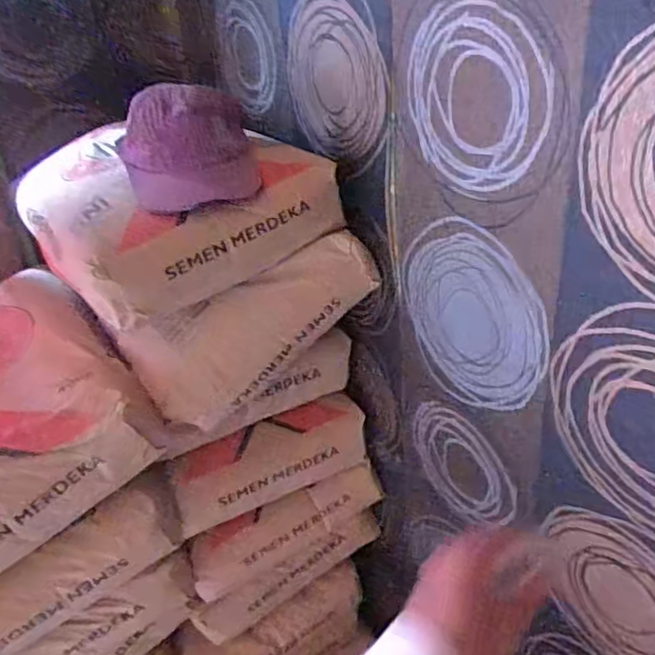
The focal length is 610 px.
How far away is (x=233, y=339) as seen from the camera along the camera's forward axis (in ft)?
2.799

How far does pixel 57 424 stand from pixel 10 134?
0.694 metres

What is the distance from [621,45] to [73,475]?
770 mm

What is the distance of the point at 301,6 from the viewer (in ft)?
2.752

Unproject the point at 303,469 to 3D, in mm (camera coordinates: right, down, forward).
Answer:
(-42, 248, 1074)

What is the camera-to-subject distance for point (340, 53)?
813 mm

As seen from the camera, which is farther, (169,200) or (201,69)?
(201,69)

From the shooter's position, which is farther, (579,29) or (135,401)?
(135,401)

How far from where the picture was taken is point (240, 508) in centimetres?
102.2

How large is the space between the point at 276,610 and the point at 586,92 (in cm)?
104.9

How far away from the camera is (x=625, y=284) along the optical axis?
566 millimetres

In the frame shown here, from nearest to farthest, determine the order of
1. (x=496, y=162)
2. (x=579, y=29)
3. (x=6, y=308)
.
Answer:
1. (x=579, y=29)
2. (x=496, y=162)
3. (x=6, y=308)

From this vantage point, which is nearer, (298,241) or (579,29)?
(579,29)

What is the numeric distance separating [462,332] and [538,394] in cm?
13.2

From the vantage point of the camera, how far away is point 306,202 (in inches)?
32.84

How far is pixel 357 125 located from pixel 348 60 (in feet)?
0.278

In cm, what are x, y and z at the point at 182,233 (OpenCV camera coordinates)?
(-18.0, -11.7, 75.5)

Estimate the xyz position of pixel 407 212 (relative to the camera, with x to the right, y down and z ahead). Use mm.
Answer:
(106, -152, 795)

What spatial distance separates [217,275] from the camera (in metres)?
0.795

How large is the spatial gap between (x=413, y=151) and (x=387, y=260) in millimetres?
187

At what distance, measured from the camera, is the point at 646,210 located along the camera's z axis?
1.705 feet

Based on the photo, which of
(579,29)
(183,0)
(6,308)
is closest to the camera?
(579,29)

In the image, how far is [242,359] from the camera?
87.2 centimetres
